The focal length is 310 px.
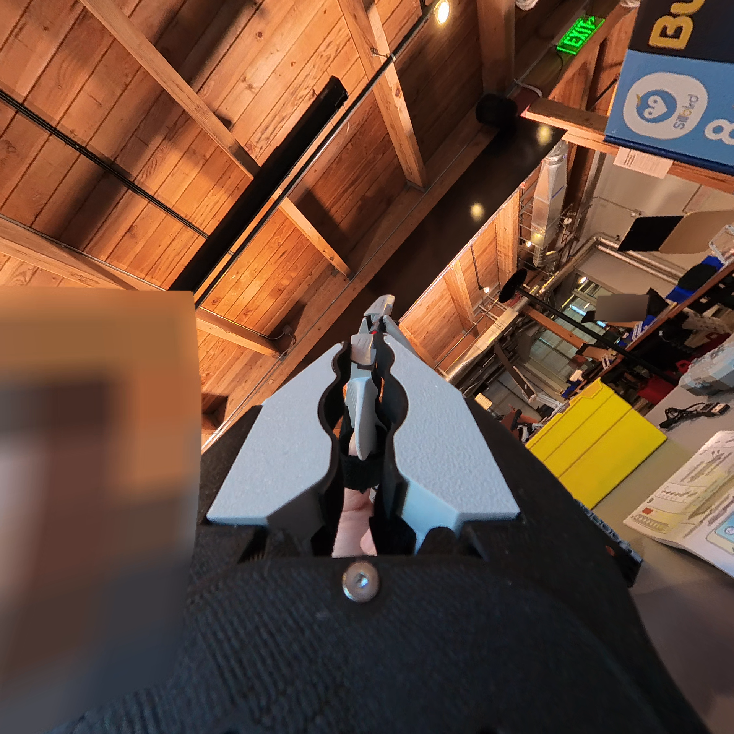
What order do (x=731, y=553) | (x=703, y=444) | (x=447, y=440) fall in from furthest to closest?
(x=703, y=444) → (x=731, y=553) → (x=447, y=440)

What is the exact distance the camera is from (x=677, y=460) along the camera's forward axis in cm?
32.4

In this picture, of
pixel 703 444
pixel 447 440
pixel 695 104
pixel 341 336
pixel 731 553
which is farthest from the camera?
pixel 341 336

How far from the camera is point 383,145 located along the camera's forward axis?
3.005 meters

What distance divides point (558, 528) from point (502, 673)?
30 mm

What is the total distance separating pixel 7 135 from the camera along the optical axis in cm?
158.7

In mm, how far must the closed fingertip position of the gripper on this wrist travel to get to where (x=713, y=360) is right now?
448

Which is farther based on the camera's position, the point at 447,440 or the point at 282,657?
the point at 447,440

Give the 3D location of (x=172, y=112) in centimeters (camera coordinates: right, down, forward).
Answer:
(-121.2, -158.6, 192.3)

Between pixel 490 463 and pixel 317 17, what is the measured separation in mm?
3121

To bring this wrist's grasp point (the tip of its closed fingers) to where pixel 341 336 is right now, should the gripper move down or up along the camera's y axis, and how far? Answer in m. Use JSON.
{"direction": "up", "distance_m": 0.328}

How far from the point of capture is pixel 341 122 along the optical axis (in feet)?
7.177

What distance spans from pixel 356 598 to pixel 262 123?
296.0 centimetres

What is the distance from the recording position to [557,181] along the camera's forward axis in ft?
13.263

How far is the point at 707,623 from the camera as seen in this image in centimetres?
15.4

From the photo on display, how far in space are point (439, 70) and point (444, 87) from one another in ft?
0.543

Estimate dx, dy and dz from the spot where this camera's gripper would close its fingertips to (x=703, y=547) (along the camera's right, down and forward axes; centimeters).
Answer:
(18.8, 11.3, 1.8)

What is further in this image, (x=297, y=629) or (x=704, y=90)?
(x=704, y=90)

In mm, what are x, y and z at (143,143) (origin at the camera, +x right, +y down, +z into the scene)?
(-1396, -1401, 1928)

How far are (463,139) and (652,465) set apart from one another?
4.017m

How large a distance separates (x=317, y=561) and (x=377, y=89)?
3399 millimetres

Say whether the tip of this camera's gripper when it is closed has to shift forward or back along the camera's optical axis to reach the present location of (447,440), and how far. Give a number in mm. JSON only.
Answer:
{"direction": "back", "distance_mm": 72}

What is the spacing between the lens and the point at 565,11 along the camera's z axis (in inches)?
124.94

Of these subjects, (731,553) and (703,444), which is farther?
(703,444)

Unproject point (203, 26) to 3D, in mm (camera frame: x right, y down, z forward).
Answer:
(-939, -1960, 1773)

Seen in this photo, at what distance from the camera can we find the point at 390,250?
3.413m

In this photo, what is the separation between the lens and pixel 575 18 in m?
3.107
